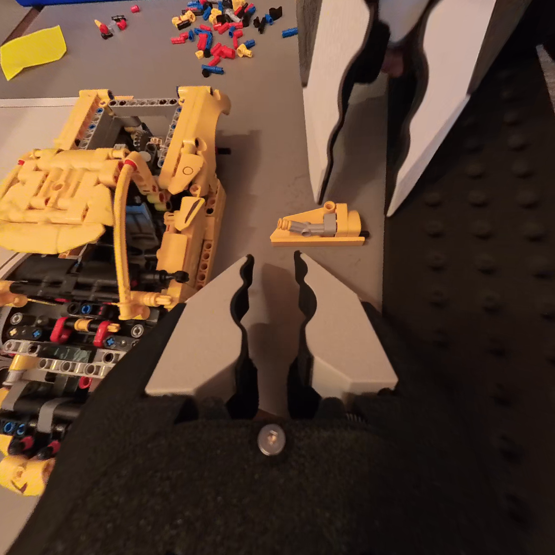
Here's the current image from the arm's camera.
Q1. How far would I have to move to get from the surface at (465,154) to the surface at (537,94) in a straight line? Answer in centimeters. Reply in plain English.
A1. Measured in 3D, the distance from the surface at (465,154) to the surface at (537,94) is 6.8cm.

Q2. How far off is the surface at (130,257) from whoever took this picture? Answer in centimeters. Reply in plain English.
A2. The surface at (130,257) appears at a camera distance of 14.0cm.

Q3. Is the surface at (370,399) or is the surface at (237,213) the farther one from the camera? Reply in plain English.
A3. Of the surface at (370,399) and the surface at (237,213), the camera is farther from the surface at (237,213).

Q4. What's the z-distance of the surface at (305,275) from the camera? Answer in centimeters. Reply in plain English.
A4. The distance from the camera to the surface at (305,275) is 11.8cm.

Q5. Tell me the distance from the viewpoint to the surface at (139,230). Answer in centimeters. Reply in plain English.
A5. Relative to the camera, the surface at (139,230) sits at a depth of 15.4cm.

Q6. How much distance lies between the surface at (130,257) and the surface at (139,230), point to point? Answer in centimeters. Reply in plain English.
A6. The estimated distance from the surface at (139,230) to the surface at (130,257) is 2.4cm.

